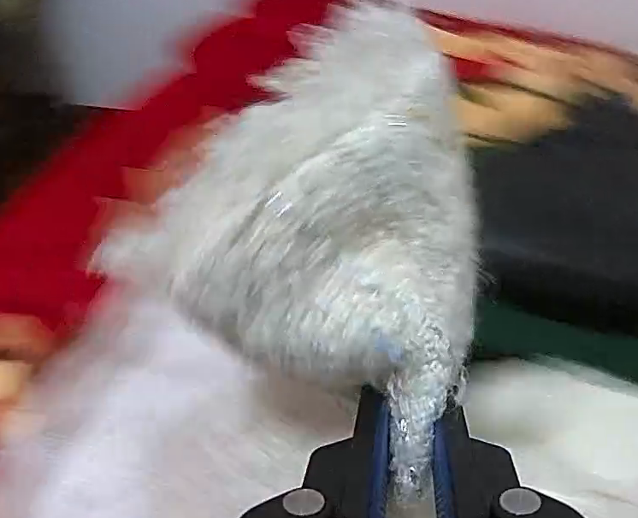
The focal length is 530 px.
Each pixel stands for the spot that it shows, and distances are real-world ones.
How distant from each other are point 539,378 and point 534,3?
845 mm

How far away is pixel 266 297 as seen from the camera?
13.0 centimetres

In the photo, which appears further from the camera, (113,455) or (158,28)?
(158,28)

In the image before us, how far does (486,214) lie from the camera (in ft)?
1.189

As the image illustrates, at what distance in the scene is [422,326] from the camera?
0.375 ft

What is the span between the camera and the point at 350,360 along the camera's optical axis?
0.388ft

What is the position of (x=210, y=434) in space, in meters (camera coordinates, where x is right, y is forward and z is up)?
(-0.081, 0.360, -0.125)

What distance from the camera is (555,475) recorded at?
29.1 centimetres

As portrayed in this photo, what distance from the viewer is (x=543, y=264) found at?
33.1 centimetres

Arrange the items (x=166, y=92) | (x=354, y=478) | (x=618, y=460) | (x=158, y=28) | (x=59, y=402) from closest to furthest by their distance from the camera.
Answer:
(x=354, y=478) < (x=618, y=460) < (x=59, y=402) < (x=166, y=92) < (x=158, y=28)

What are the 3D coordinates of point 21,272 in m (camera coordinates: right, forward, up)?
(-0.306, 0.478, -0.013)

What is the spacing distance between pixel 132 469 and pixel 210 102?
51.2 centimetres

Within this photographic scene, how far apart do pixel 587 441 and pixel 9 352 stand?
0.469 metres

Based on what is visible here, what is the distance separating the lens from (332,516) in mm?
75

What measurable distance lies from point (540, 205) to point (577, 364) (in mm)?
120

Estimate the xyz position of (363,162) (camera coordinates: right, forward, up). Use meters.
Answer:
(0.011, 0.134, 0.025)

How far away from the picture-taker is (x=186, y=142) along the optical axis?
2.061ft

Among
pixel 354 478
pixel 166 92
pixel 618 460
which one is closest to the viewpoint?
pixel 354 478

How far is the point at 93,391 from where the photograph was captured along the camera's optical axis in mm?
389

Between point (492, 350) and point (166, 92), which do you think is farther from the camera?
point (166, 92)

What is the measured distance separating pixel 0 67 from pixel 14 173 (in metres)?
0.420

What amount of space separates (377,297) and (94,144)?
62.5 cm
